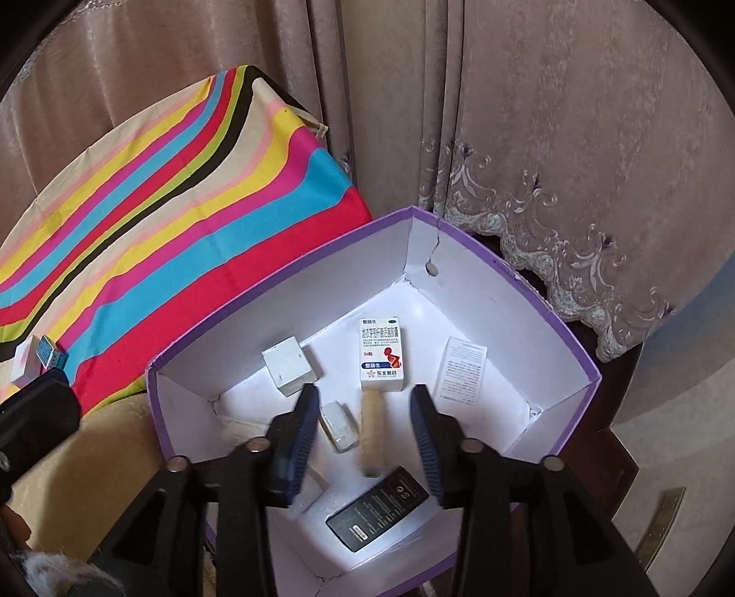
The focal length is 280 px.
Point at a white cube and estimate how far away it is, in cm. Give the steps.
Position in the image: (290, 365)
Opposite edges: (270, 376), (306, 357)
Span in pixels = √((306 − 270)² + (376 − 357)²) = 41 px
Real span ≈ 4.1 cm
Distance from the camera = focal length × real span / span in pixels = 280 × 4.1 / 41 = 28.0 cm
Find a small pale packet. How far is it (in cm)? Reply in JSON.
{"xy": [339, 427], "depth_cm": 25.0}
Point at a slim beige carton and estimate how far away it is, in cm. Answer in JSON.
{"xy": [372, 432], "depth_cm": 25.1}
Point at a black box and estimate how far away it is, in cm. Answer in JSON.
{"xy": [379, 508], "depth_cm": 19.3}
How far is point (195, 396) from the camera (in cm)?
25.3
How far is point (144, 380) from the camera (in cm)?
19.5
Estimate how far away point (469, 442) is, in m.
0.075
